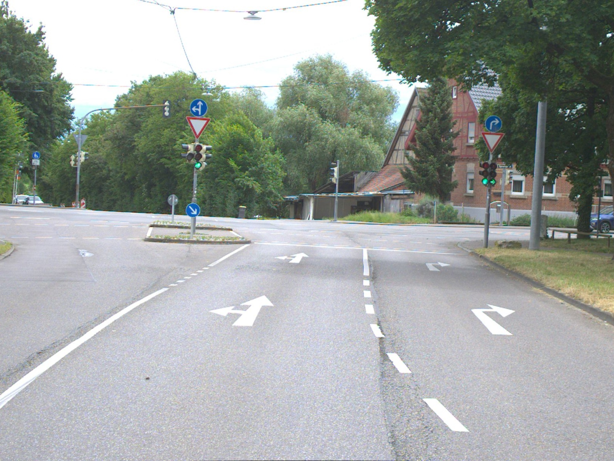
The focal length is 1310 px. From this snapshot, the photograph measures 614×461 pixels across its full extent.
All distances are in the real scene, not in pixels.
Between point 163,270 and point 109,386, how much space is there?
48.6 ft

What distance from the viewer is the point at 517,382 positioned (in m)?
11.7

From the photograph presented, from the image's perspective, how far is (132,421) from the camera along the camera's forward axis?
906 centimetres

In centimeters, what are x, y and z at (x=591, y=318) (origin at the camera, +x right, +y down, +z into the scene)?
(402, 124, 1864)

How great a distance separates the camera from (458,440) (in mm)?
8735

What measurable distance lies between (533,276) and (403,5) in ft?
23.8

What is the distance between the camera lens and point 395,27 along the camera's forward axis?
103ft

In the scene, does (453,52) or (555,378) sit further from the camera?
(453,52)

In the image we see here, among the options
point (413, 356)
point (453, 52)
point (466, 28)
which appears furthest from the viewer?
point (466, 28)

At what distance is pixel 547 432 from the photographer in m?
9.15

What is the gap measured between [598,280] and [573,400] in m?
15.2

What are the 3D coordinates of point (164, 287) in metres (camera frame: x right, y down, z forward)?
(-2.35, 0.93, 21.58)

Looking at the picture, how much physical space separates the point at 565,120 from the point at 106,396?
41.2 meters

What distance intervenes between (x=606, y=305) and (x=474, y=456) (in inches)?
485

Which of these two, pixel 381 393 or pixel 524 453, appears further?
pixel 381 393

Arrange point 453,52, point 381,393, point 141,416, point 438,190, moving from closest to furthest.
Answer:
point 141,416, point 381,393, point 453,52, point 438,190

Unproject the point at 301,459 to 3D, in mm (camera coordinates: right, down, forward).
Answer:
(-36, 1363, 7889)

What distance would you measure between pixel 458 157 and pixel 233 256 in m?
47.8

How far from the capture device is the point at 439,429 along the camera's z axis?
9.11 meters

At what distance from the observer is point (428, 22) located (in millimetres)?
30425

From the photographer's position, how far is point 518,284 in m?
26.4

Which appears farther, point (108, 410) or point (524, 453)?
point (108, 410)

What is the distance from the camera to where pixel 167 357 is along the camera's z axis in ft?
41.8
